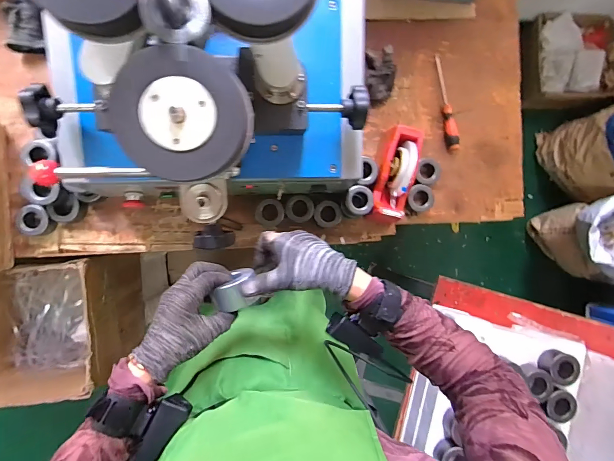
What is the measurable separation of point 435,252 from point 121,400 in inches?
51.96

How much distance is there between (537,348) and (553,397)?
0.292 feet

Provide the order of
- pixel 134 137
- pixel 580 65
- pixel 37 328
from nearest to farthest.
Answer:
1. pixel 134 137
2. pixel 37 328
3. pixel 580 65

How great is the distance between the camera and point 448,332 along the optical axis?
1.308ft

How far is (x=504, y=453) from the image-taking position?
0.285 meters

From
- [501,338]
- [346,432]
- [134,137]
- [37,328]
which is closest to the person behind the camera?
[346,432]

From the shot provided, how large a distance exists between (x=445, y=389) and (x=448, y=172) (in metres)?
0.542

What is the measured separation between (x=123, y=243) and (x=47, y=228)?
15.1cm

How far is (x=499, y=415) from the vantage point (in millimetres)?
321

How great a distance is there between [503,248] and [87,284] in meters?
1.482

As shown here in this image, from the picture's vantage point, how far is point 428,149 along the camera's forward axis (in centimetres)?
80.1

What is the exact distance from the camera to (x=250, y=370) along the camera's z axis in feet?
1.516

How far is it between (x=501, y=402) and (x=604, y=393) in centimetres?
54.2

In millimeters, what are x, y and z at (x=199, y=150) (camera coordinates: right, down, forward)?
(-112, -83, 363)

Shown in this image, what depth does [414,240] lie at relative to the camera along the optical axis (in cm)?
144.8

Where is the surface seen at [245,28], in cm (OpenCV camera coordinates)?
(-6.4, -21.0, 36.4)

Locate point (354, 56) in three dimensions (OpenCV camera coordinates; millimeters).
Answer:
(81, -294, 591)

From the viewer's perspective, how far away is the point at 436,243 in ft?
4.800

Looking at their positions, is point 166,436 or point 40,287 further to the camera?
point 40,287

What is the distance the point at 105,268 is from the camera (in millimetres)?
821

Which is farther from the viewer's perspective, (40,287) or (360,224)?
(40,287)

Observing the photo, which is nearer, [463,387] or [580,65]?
[463,387]

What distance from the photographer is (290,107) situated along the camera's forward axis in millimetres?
517
